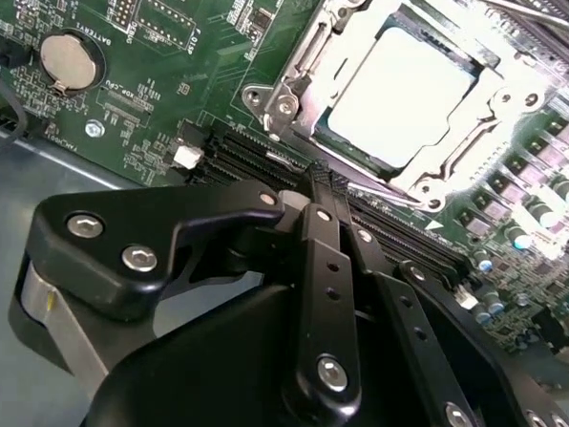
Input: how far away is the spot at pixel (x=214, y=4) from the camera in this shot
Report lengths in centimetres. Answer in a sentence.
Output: Seen from the camera, the spot at pixel (x=214, y=4) lies at a depth of 13 cm.
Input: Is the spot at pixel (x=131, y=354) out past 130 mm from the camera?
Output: no
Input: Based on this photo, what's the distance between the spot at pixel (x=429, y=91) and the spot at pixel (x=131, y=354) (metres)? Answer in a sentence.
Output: In the real scene, the spot at pixel (x=429, y=91) and the spot at pixel (x=131, y=354) are separated by 0.13 m, point to point.
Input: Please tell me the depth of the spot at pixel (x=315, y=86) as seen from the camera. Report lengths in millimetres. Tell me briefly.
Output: The spot at pixel (x=315, y=86) sits 141 mm from the camera.
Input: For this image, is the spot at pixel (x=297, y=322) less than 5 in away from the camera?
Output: yes
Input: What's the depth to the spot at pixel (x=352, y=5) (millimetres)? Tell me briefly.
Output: The depth of the spot at pixel (x=352, y=5) is 127 mm.
